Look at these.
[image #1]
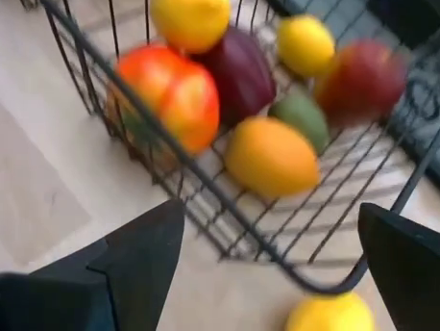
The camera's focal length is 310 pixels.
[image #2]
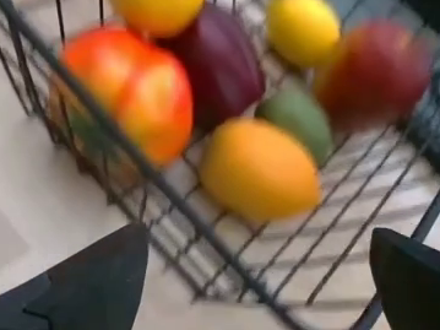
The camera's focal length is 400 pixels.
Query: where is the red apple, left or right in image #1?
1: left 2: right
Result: 2
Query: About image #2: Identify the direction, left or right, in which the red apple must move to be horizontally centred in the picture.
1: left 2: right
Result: 1
